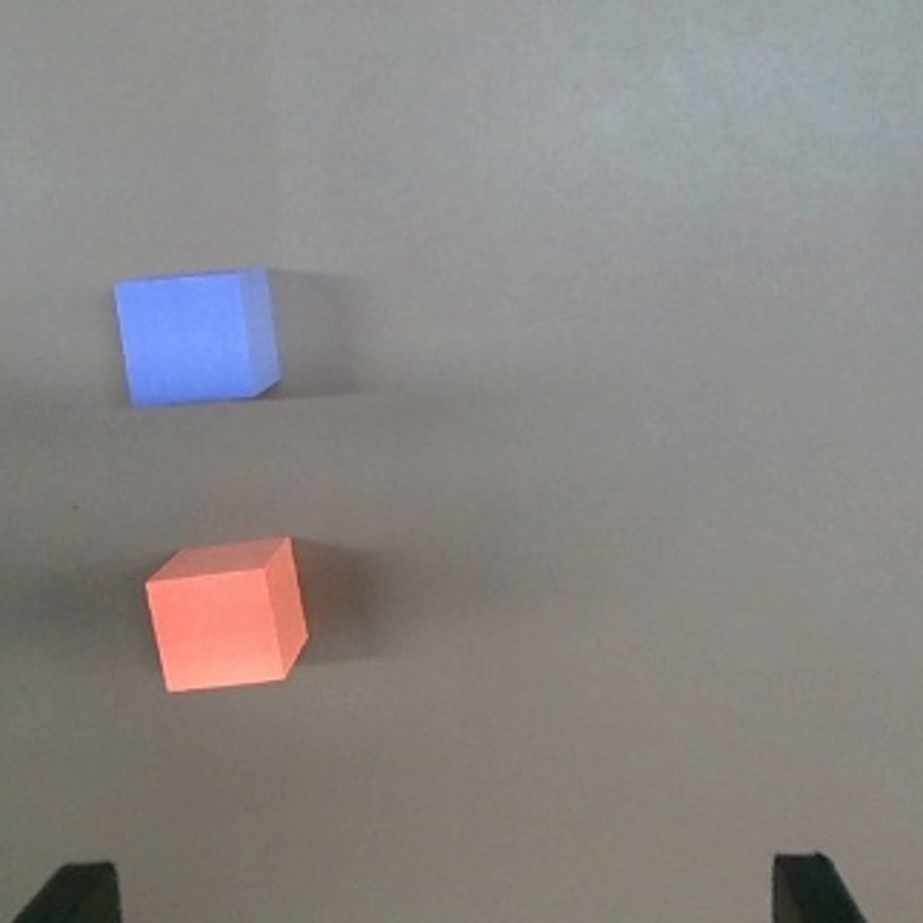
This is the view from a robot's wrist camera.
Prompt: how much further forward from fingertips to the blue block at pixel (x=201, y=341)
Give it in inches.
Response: 14.6 inches

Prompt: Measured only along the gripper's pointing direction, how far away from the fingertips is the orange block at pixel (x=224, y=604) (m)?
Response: 0.390 meters

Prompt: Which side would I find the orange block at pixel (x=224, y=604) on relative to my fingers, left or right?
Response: left

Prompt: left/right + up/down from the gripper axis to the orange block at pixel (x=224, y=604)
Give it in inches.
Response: left by 5.3 inches, then down by 2.0 inches

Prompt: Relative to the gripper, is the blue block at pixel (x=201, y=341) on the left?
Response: yes

